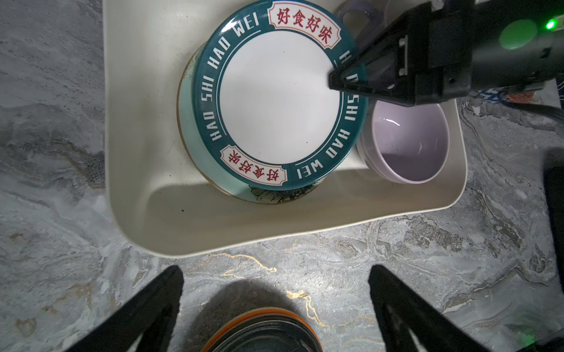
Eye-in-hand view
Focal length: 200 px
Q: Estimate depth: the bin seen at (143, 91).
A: Looks like 215 mm.
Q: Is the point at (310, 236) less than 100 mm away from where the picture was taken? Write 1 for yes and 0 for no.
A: 0
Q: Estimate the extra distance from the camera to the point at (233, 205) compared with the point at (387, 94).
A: Approximately 39 mm.
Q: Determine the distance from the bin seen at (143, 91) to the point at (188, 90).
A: It's about 54 mm.
